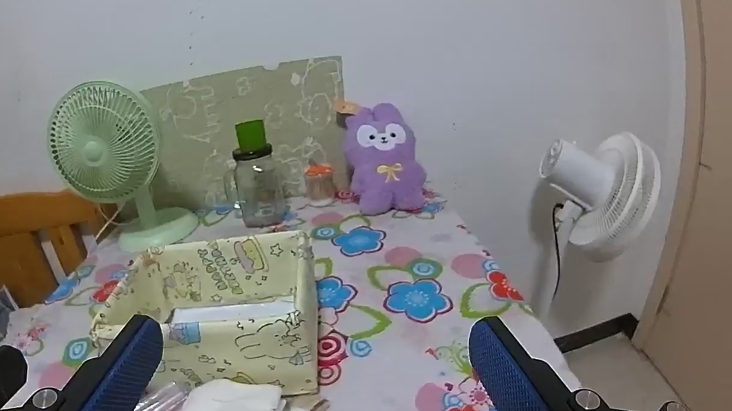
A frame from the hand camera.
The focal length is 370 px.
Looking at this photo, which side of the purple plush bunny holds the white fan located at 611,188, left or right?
right
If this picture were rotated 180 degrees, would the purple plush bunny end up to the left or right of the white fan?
right
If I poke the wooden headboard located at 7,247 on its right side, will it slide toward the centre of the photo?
no
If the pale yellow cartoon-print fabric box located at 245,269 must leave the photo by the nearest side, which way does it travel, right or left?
left
